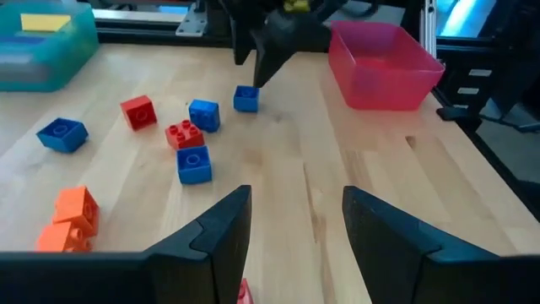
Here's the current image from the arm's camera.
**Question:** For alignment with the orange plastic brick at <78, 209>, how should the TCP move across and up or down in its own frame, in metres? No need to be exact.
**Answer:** 0.17 to the left, 0.06 down

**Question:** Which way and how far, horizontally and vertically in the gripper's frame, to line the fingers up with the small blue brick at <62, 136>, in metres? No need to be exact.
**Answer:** 0.24 to the left, 0.03 down

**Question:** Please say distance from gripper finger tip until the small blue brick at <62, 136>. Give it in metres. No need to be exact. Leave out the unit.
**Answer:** 0.31

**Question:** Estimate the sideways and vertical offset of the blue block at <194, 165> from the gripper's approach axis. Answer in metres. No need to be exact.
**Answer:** 0.09 to the left, 0.05 down

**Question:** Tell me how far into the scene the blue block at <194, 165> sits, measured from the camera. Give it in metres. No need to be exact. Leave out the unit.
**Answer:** 0.27

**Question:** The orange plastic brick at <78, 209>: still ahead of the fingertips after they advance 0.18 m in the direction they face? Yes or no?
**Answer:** No

